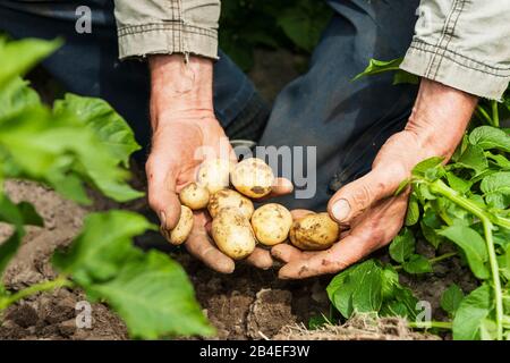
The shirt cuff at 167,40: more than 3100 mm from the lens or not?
nope
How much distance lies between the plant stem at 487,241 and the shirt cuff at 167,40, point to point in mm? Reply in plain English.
Best guess: 472 mm.
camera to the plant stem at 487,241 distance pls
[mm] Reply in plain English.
Roughly 1048 mm from the viewpoint.
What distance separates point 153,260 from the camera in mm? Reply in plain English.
Roughly 884 mm.
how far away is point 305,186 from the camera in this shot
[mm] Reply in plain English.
Maybe 1361 mm.
